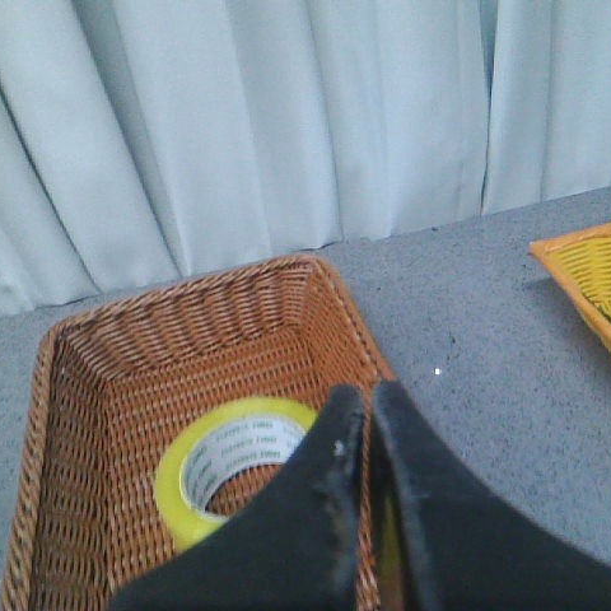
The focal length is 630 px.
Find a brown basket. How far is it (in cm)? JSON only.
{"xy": [129, 369], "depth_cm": 53.2}
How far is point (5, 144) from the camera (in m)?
0.535
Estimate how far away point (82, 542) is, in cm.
39.0
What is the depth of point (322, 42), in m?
0.587
